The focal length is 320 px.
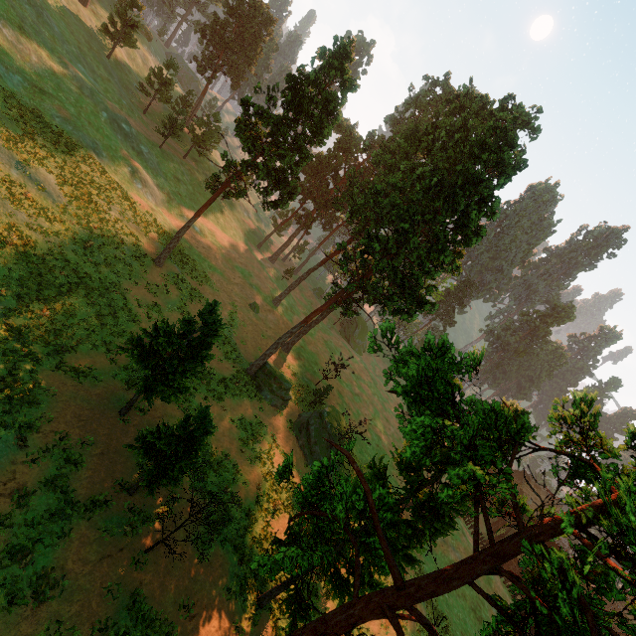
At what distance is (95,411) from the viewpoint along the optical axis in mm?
17438

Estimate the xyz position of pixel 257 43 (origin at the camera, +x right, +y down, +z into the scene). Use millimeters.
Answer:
(-10682, -48820, 56500)

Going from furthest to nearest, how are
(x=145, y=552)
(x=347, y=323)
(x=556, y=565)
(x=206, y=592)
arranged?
(x=347, y=323)
(x=206, y=592)
(x=145, y=552)
(x=556, y=565)

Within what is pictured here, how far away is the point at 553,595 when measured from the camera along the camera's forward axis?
5.84 m

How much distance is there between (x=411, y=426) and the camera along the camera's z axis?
581 cm

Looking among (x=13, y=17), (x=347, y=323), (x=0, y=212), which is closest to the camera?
(x=0, y=212)

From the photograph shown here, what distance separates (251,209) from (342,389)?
45.5 metres

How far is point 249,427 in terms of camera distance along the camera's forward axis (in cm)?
2683

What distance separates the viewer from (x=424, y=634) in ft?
80.8

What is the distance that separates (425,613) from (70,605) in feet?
90.0

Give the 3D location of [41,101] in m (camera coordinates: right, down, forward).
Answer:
(-24.46, -19.11, 28.11)

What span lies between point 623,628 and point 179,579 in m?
16.1

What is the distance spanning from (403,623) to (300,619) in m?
15.9

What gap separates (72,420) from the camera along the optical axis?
16141mm

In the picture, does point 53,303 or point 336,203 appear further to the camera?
point 336,203

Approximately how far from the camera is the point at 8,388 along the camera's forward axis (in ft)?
49.6

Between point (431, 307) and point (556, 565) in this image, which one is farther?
point (431, 307)

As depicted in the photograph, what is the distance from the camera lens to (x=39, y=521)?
12344mm

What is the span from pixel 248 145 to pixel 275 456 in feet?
81.9

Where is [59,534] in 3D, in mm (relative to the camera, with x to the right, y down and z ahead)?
(-10169, 8491, 12492)

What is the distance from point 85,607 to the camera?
11359 mm

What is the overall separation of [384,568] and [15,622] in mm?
12063

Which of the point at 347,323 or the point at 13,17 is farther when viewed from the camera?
the point at 347,323
